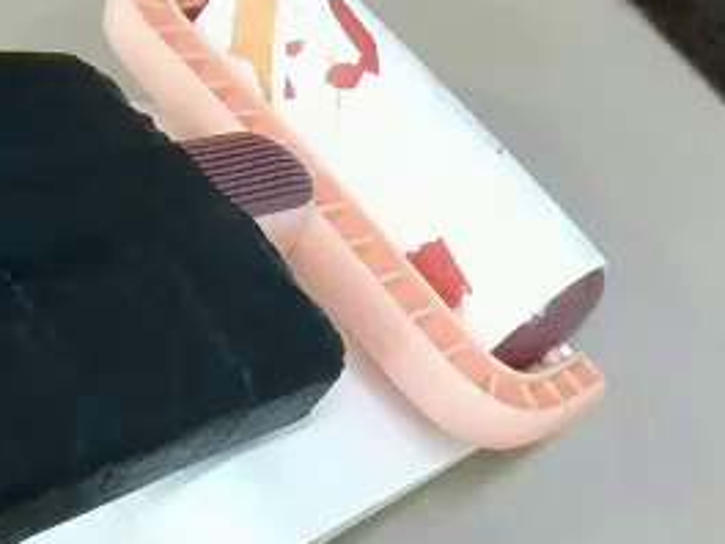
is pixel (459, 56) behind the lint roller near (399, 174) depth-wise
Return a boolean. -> True
